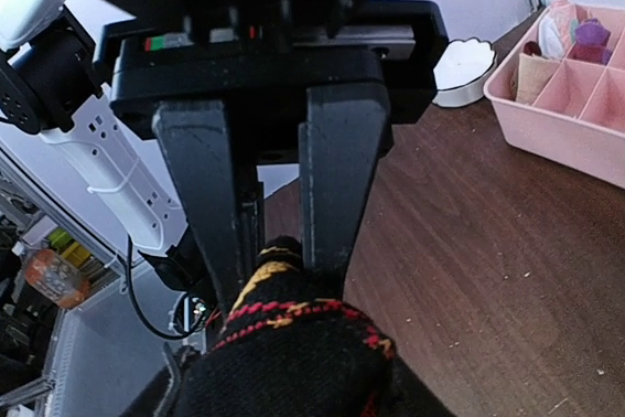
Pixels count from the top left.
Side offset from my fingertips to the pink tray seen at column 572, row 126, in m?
right 0.28 m
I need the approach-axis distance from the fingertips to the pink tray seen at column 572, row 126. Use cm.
21 cm
